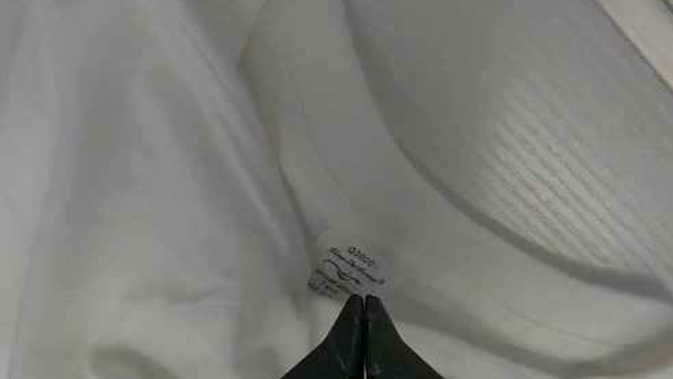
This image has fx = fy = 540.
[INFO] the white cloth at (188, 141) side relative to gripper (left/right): left
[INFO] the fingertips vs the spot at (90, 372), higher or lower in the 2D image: higher
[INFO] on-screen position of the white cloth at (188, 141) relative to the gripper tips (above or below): above
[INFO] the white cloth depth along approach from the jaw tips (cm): 3.2
